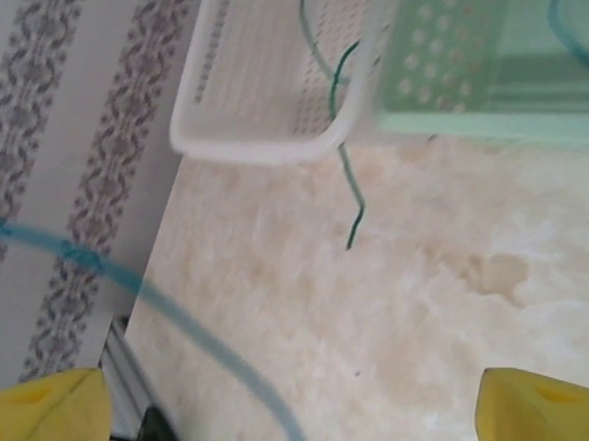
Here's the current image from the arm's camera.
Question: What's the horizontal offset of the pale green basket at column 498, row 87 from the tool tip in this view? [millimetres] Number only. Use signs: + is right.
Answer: +129

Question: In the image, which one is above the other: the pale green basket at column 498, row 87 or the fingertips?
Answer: The pale green basket at column 498, row 87.

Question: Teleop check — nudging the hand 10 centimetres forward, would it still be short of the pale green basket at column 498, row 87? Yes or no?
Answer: Yes.

